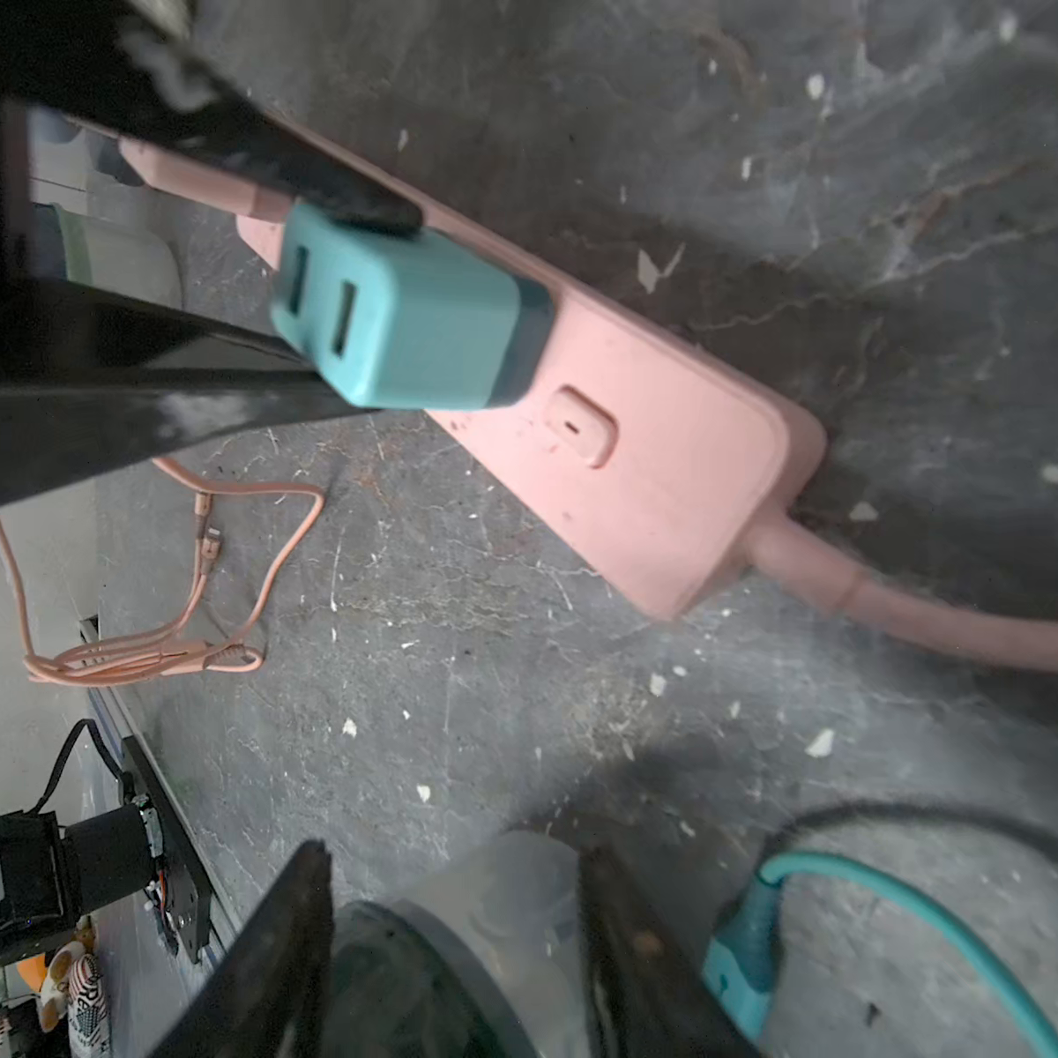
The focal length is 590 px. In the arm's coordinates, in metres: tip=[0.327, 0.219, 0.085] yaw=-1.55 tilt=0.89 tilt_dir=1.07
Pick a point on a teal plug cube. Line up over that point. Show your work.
Teal plug cube: pixel (405, 319)
Spot straight below the gripper: (687, 738)
Offset right in the image ≈ -0.018 m
Offset up in the image ≈ 0.084 m
Image right, in the arm's axes = (cos(yaw), sin(yaw)) = (cos(-1.55), sin(-1.55)) = (0.021, -1.000)
Image up, in the arm's axes = (-sin(yaw), cos(yaw)) = (1.000, 0.021)
Move = offset right × image right + offset up × image up = -0.018 × (0.021, -1.000) + 0.084 × (1.000, 0.021) = (0.084, 0.020) m
Goal = tip + move = (0.327, 0.219) + (0.084, 0.020) = (0.411, 0.239) m
Length of the move = √(0.084² + 0.020²) = 0.086 m
Lined up to begin with (within 0.02 m)? 0.086 ≥ 0.02, so no
